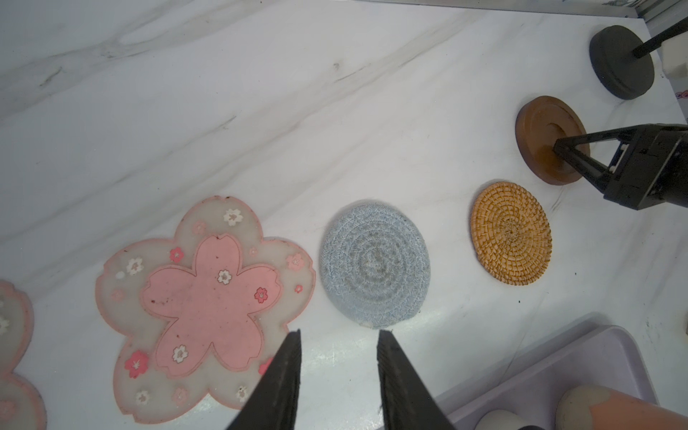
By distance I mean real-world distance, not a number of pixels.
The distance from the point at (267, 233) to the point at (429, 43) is 281 millimeters.
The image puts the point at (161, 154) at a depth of 197 millimeters.
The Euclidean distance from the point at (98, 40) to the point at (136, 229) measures 155 millimeters.
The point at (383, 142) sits 252 millimeters from the camera.
